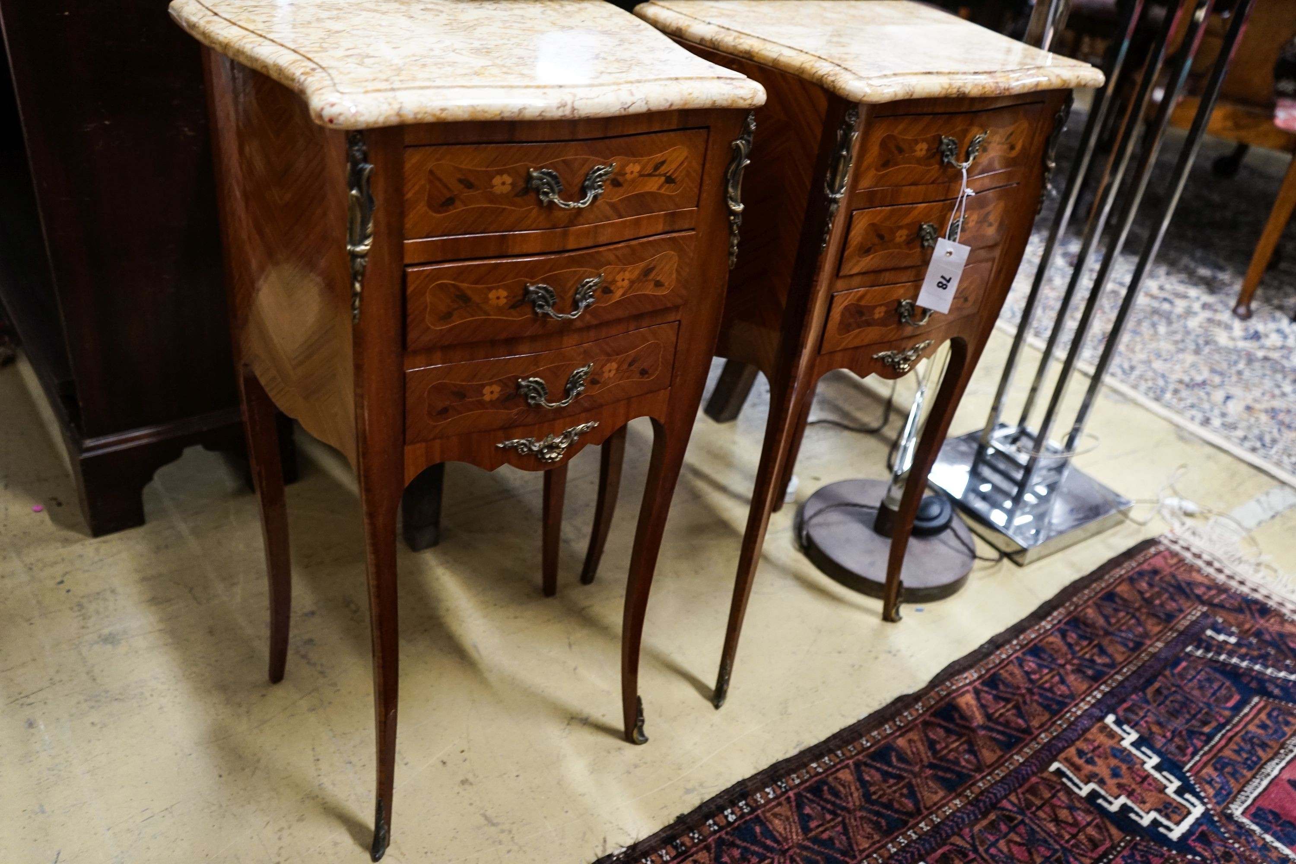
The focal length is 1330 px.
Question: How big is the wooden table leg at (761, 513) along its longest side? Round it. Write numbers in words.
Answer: Thirty-seven centimetres

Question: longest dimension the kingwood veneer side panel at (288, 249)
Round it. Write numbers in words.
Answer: Thirty-six centimetres

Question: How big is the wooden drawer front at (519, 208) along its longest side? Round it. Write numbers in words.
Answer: Twenty-four centimetres

